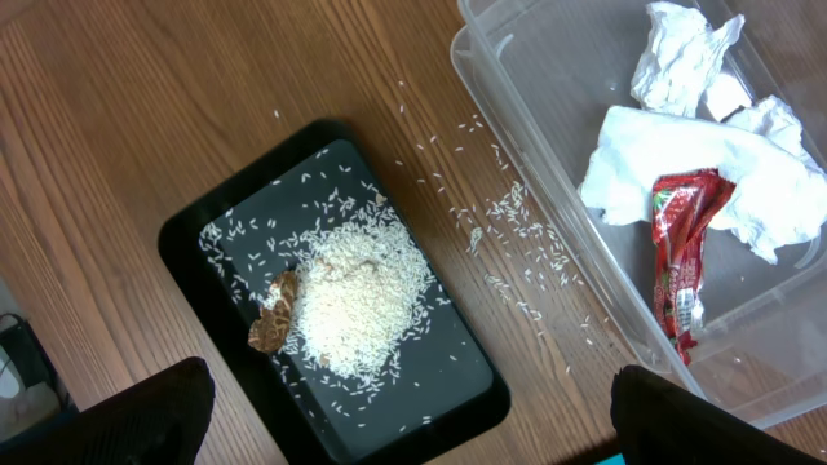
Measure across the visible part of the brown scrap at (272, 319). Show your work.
Real size ≈ 7.2 cm
Endpoints: (260, 352), (293, 270)
Size in the image = √((293 − 260)² + (352 − 270)²) = 88 px
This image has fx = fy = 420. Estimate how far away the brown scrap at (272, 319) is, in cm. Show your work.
Distance from the camera = focal length × real size / size in the image = 420 × 7.2 / 88 = 34.4 cm
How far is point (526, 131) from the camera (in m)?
0.256
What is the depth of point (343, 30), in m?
0.347
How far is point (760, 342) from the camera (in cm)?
33.0
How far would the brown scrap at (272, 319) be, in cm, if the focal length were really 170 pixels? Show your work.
Distance from the camera = focal length × real size / size in the image = 170 × 7.2 / 88 = 13.9 cm
